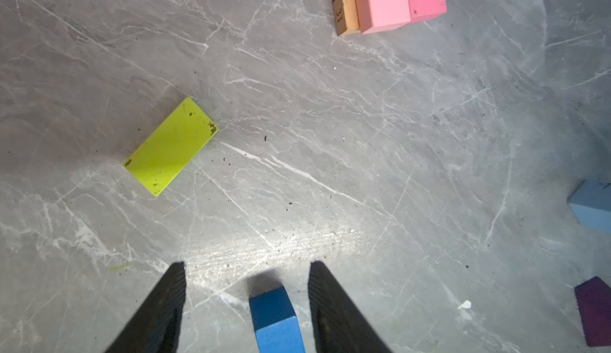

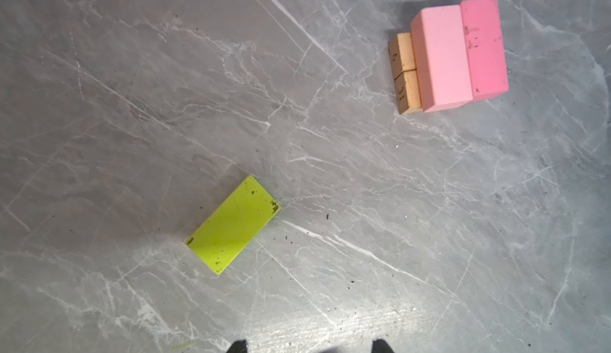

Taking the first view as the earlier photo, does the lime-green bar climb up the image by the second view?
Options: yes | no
no
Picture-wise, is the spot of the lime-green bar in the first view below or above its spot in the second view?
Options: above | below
above
